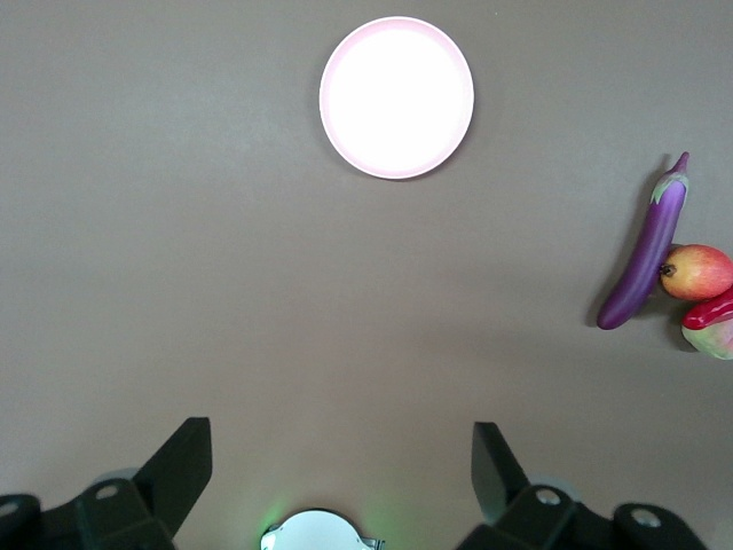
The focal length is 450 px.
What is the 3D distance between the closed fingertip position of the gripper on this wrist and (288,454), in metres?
0.595

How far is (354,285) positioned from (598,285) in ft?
1.146

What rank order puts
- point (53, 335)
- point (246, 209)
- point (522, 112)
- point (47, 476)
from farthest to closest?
point (47, 476), point (53, 335), point (246, 209), point (522, 112)

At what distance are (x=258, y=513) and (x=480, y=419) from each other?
1.303 ft

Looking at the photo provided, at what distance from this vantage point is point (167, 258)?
0.649 m

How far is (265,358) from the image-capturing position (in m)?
0.674

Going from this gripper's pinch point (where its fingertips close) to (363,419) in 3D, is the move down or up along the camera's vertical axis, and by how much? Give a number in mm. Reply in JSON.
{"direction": "down", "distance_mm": 155}

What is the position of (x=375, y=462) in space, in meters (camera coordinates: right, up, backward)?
(0.008, -0.289, -0.702)

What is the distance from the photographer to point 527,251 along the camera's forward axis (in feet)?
2.050

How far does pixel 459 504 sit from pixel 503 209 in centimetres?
47.1

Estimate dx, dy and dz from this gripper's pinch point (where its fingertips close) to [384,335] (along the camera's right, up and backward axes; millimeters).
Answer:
(31, -20, -494)

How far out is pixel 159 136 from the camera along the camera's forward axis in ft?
2.015

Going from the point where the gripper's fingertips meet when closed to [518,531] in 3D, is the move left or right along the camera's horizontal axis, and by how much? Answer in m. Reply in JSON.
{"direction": "right", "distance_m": 0.040}

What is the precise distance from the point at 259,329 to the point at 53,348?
0.331 meters

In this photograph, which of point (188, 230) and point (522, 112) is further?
point (188, 230)

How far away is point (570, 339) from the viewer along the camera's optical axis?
25.55 inches

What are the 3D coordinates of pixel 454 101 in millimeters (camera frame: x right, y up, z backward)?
(109, 232, -575)

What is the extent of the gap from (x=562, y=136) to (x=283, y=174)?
38.2 centimetres

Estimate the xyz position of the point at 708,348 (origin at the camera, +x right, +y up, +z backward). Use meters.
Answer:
(0.456, -0.093, -0.593)

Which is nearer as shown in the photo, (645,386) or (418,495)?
(645,386)

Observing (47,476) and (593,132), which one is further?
(47,476)

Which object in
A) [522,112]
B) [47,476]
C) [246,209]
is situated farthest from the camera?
[47,476]

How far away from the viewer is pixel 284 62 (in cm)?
58.7

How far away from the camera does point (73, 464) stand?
2.382 feet

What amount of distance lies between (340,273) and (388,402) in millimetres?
213

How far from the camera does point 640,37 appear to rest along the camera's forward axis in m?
0.563

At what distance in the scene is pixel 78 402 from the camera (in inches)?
27.69
